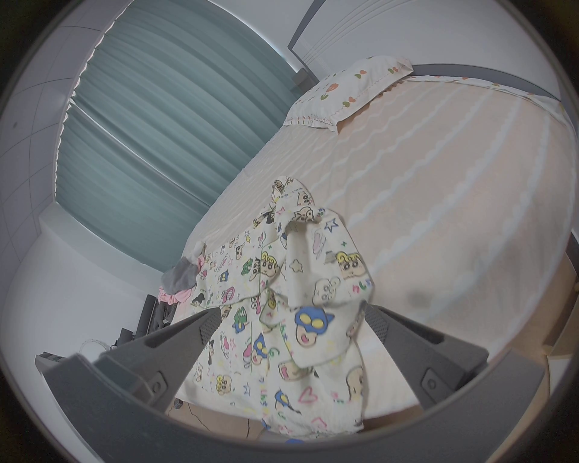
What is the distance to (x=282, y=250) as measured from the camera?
0.28 meters

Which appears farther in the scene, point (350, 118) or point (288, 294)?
point (350, 118)

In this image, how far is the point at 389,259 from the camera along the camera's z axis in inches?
6.23

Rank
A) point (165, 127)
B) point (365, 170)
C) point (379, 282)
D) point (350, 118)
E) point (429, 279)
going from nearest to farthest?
point (429, 279) < point (379, 282) < point (365, 170) < point (350, 118) < point (165, 127)

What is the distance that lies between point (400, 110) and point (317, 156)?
248 mm

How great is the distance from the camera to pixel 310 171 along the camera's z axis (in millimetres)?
387

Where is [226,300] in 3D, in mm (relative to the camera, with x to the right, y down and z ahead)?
(-150, 165, 340)

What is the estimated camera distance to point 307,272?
226mm

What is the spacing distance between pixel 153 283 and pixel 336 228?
9.629 feet

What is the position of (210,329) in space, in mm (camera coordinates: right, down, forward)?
(-46, 58, 77)

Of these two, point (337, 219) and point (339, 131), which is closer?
point (337, 219)

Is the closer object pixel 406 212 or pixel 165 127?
pixel 406 212

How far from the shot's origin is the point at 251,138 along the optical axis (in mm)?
1364

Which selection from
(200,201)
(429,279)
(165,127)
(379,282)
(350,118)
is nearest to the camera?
(429,279)

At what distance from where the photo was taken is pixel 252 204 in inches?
22.45

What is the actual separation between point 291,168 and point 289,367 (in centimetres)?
49.6

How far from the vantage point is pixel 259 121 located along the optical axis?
1.29m

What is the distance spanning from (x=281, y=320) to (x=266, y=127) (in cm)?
162.4

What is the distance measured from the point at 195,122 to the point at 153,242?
5.669 feet

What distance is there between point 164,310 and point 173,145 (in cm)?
145.9

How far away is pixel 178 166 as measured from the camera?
1.33 m

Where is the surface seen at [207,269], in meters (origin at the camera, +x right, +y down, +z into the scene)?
(-0.312, 0.145, 0.548)

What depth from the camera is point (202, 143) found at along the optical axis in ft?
4.17
